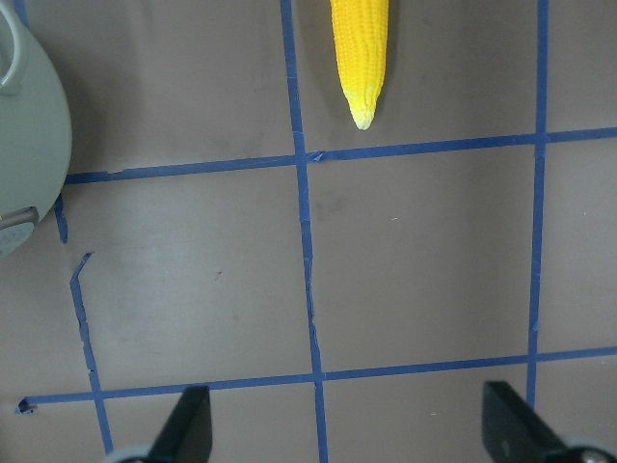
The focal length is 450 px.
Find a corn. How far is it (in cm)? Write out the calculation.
Location: (359, 19)
Endpoints: (337, 65), (385, 65)
Apparent size = 385 − 337 = 48 px
Actual size ≈ 4.1 cm
Distance from the camera = focal length × actual size / apparent size = 450 × 4.1 / 48 = 38.4 cm
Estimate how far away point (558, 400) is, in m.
0.505
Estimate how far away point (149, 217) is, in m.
0.448
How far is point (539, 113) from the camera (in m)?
0.431
